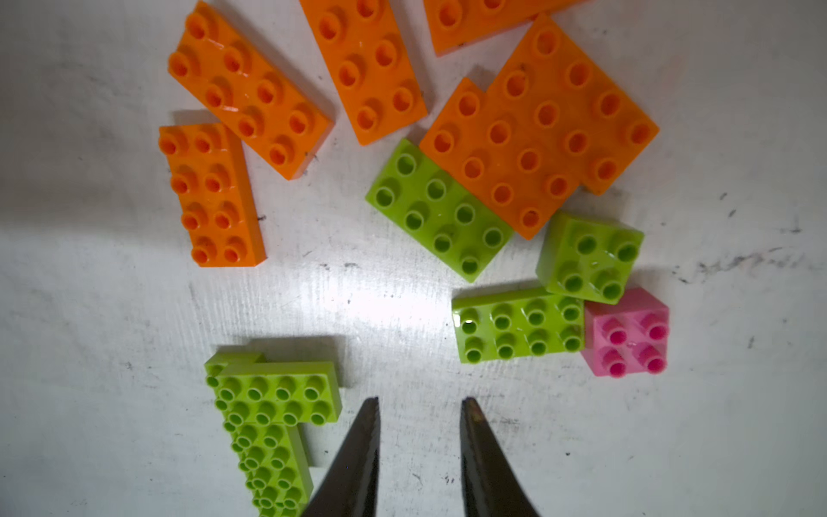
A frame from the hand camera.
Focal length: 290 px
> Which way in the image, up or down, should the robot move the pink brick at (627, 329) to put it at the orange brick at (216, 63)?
up
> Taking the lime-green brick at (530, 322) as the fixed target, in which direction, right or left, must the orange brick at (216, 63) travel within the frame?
right
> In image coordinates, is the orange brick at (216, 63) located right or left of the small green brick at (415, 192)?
left
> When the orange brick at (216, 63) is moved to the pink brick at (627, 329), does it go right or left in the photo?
right
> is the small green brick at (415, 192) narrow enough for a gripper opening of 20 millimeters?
no
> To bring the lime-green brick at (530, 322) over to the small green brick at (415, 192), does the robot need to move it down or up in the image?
up
